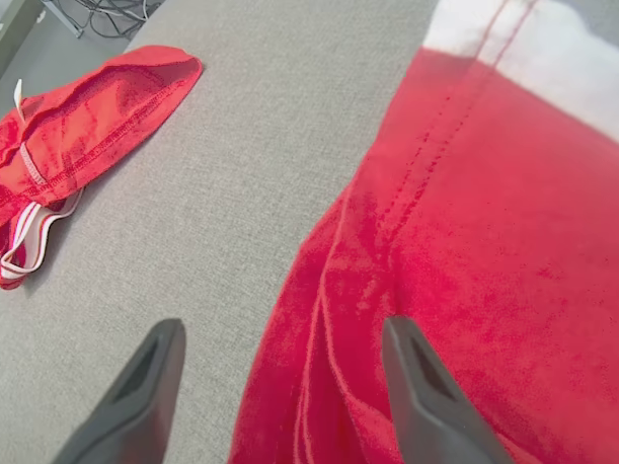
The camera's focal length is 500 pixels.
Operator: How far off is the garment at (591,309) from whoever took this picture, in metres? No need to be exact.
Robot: 0.16 metres
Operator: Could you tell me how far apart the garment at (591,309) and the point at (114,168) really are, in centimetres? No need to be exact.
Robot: 34 centimetres
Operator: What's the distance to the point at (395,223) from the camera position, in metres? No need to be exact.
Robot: 0.20 metres
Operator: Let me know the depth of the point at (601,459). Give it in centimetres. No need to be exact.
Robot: 14 centimetres
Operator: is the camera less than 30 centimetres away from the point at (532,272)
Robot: yes
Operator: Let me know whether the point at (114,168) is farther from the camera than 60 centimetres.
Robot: no
